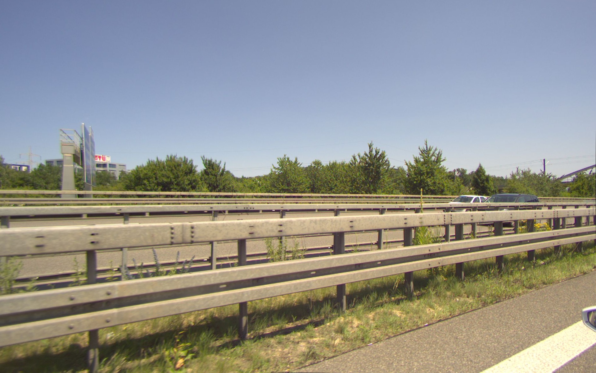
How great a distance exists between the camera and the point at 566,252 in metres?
7.57

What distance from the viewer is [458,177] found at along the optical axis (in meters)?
41.4

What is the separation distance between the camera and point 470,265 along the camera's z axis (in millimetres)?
6082

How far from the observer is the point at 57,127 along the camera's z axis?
22.4 meters

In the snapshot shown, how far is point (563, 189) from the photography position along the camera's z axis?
58.6m

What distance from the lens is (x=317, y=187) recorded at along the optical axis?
2000 inches

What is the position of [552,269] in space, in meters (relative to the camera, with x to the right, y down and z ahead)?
(4.93, 1.51, 5.97)

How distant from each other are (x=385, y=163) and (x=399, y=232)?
98.2 ft

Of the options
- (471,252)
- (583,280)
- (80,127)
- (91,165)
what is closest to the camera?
(471,252)

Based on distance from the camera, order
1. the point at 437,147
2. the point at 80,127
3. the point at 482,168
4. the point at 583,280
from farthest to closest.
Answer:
the point at 482,168 > the point at 437,147 > the point at 80,127 > the point at 583,280

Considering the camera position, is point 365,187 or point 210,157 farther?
point 210,157

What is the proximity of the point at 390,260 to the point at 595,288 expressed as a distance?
3.81 m

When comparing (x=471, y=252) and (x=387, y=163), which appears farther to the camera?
(x=387, y=163)

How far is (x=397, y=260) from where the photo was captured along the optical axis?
13.1 ft

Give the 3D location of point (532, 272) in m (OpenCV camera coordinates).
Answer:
(4.31, 1.48, 5.66)

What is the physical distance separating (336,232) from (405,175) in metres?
40.1

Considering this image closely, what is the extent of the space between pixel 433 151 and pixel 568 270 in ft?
115

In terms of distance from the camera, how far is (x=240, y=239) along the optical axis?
10.1 feet

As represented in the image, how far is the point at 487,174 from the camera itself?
4519 centimetres

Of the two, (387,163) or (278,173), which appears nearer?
(387,163)

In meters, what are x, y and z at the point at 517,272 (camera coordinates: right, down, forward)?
(3.93, 1.46, 5.53)

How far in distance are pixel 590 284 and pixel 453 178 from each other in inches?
1598

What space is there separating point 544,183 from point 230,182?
5506 cm
